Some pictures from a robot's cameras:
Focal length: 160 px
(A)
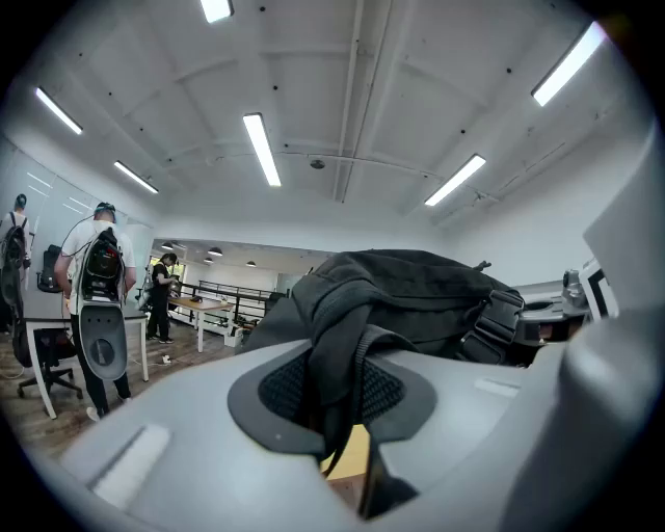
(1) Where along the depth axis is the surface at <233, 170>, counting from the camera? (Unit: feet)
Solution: approximately 10.0 ft
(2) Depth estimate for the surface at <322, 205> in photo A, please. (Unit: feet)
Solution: approximately 12.0 ft
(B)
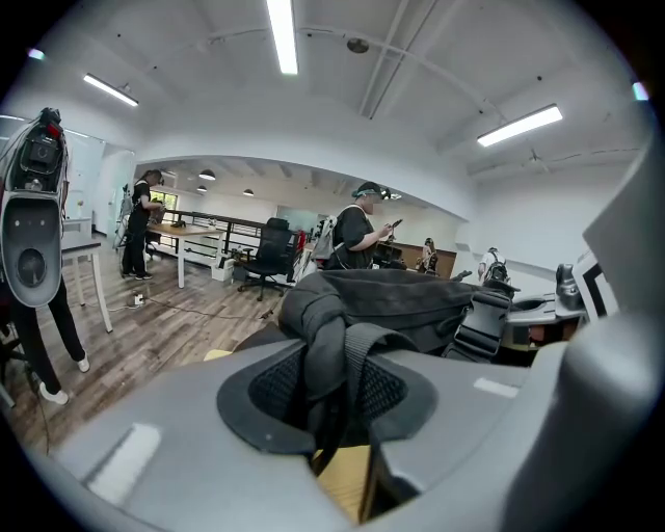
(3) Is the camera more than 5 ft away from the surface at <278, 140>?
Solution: yes
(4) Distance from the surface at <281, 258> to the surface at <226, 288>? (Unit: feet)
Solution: approximately 3.2 ft
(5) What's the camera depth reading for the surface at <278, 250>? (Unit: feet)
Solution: approximately 7.8 ft
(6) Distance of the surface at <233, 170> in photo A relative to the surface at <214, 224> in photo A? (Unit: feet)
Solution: approximately 4.7 ft
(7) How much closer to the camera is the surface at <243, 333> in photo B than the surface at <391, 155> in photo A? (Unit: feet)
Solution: 3.2 ft
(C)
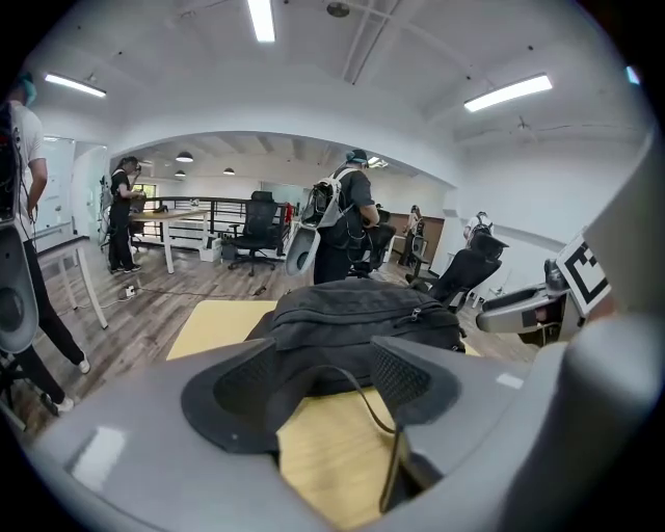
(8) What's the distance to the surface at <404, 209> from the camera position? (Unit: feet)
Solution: approximately 15.7 ft
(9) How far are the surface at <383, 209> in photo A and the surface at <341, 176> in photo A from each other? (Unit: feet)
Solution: approximately 4.8 ft
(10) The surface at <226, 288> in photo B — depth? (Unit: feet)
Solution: approximately 7.0 ft
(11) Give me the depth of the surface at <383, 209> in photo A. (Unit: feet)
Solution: approximately 12.3 ft
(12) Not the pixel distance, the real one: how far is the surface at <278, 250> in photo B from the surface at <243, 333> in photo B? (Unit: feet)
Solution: approximately 4.5 ft
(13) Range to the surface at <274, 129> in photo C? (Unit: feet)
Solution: approximately 6.7 ft
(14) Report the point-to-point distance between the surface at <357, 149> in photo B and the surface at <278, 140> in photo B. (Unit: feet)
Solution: approximately 4.8 ft
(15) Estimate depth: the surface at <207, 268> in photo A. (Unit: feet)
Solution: approximately 18.1 ft
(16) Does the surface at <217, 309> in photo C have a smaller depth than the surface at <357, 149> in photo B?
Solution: yes
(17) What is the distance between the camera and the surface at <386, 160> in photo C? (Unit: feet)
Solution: approximately 8.5 ft
